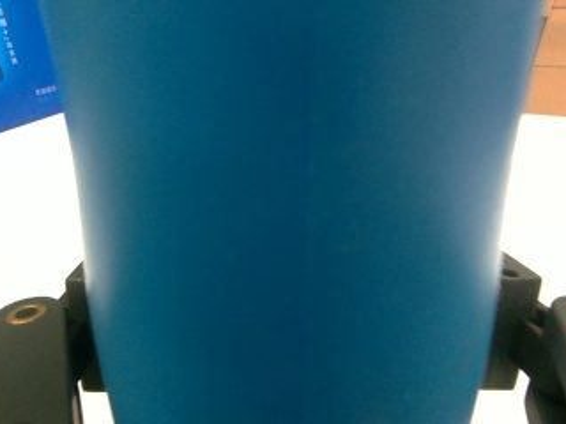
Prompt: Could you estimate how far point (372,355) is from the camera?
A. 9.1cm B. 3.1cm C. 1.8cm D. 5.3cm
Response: D

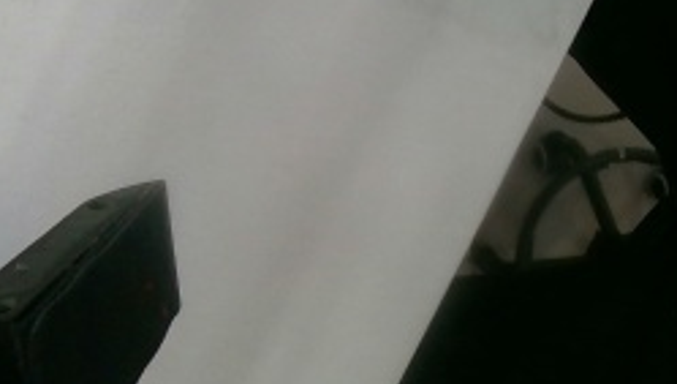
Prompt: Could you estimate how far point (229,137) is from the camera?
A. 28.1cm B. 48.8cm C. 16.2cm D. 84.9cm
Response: A

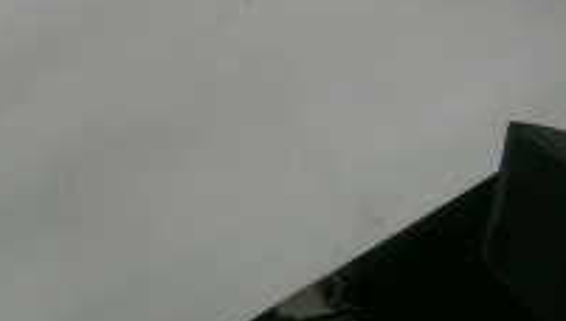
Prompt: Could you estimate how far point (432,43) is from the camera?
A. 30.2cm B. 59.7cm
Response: A

